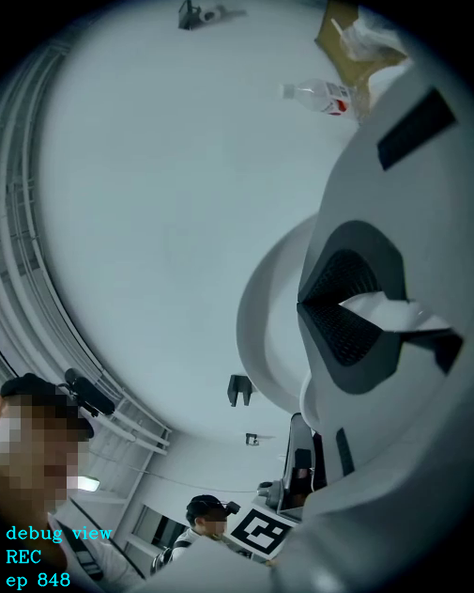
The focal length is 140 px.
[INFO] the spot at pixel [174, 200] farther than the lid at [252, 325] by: 146 mm.
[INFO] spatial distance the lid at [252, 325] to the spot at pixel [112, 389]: 2000 mm.
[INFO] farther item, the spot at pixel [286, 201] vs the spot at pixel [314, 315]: The spot at pixel [286, 201].
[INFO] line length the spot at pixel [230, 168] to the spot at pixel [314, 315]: 382 mm.
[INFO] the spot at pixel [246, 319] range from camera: 181 mm.
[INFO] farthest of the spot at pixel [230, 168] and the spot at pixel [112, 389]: The spot at pixel [112, 389].
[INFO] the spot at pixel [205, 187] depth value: 310 mm.
